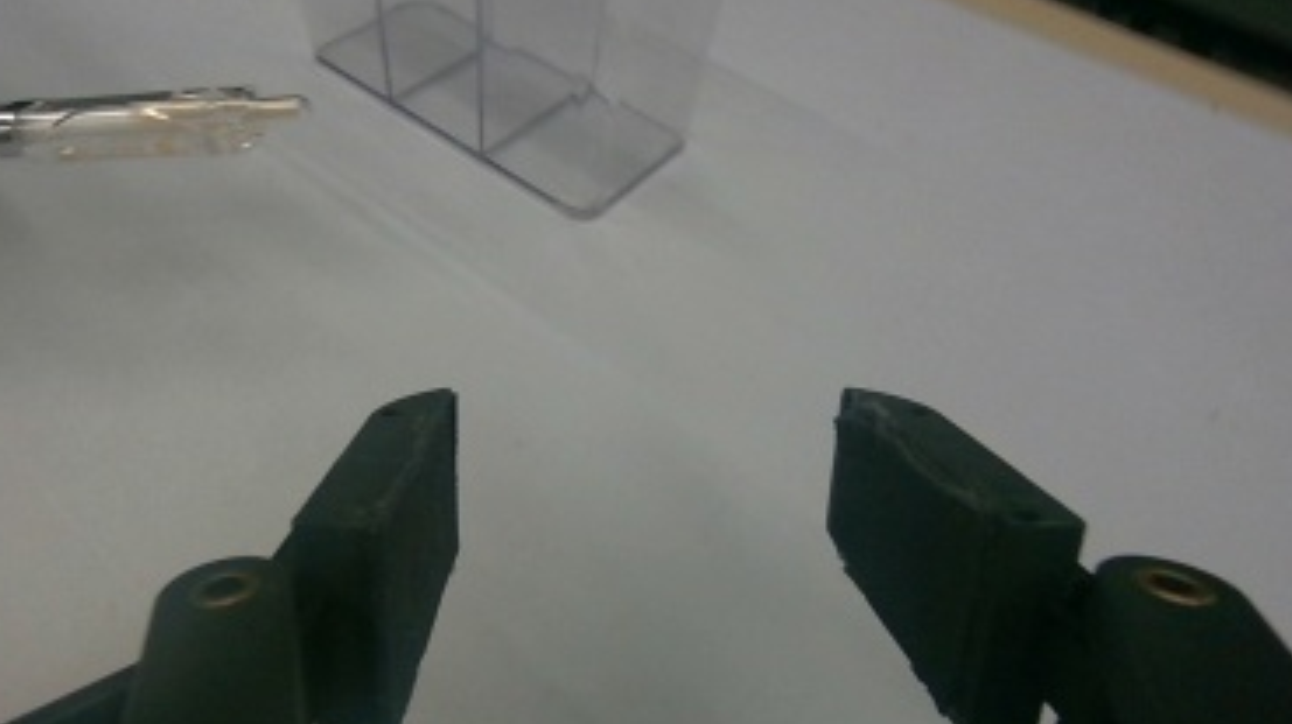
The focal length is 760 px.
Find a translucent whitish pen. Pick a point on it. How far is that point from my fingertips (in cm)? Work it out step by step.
Where the fingertips would meet: at (636, 445), depth ≈ 11.2 cm
Translucent whitish pen: at (204, 120), depth ≈ 17.1 cm
Ahead = object depth - fingertip depth = 17.1 - 11.2 = 5.9 cm
Right of the fingertips ≈ -9.3 cm
Down from the fingertips ≈ -7.0 cm
Straight-line distance = √(ahead² + right² + down²) = √(5.9² + (-9.3)² + (-7.0)²) = 13.0 cm
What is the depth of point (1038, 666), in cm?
6.9
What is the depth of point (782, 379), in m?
0.204
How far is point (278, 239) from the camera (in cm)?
21.7
